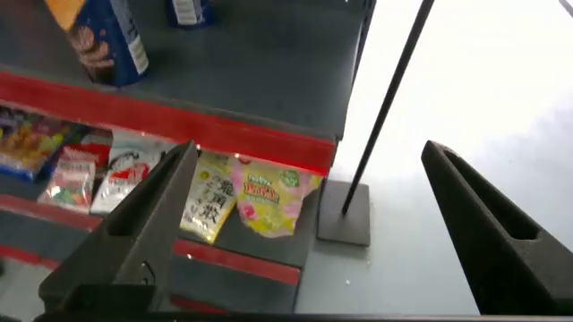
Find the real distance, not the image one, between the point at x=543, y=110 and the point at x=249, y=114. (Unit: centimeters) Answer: 210.8 cm
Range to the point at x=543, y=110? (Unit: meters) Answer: 1.716 m
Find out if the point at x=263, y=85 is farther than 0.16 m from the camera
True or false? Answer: true
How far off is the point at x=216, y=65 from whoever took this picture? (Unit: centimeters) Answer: 34.6 cm
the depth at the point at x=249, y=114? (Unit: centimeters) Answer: 29.3 cm
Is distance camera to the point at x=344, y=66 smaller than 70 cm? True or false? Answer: true
